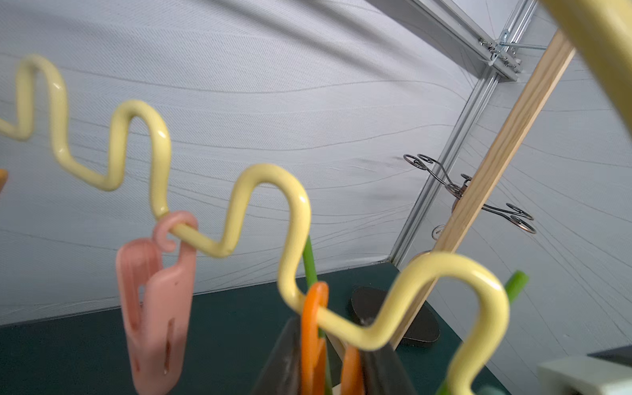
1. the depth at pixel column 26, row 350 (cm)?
The depth is 36.7 centimetres.
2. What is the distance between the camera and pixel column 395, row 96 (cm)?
About 51.9 centimetres.
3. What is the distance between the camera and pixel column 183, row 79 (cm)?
Close to 34.4 centimetres.
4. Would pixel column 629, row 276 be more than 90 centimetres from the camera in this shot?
Nope.
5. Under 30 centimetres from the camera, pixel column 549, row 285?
Nope.
